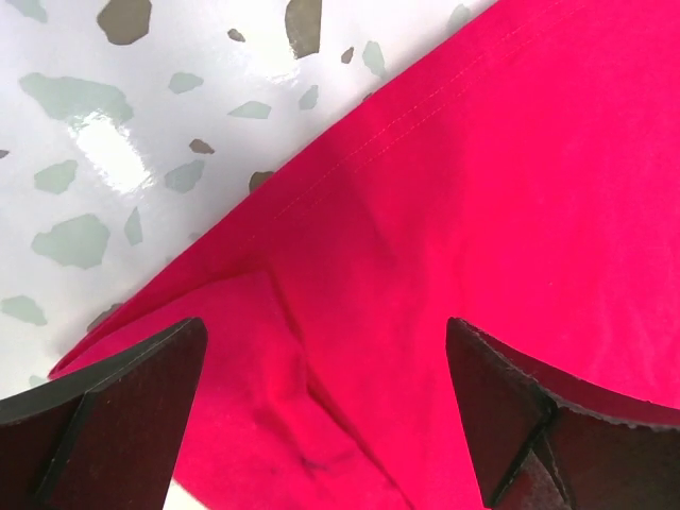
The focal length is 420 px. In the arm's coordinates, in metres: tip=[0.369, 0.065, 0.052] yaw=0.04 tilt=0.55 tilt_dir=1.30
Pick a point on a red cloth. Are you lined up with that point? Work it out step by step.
Red cloth: pixel (499, 190)
Spot straight below the gripper: (311, 286)
Gap right in the image ≈ 0.086 m
Gap up in the image ≈ 0.042 m
Image right, in the arm's axes = (cos(yaw), sin(yaw)) = (cos(0.04), sin(0.04)) = (0.999, 0.040)
Image up, in the arm's axes = (-sin(yaw), cos(yaw)) = (-0.040, 0.999)
Move = gap right * image right + gap up * image up = 0.086 * (0.999, 0.040) + 0.042 * (-0.040, 0.999) = (0.084, 0.045) m
New position = tip + move = (0.369, 0.065) + (0.084, 0.045) = (0.453, 0.110) m
Distance to move = sqrt(0.084^2 + 0.045^2) = 0.095 m
Lined up (within 0.02 m)? 0.095 >= 0.02, so no
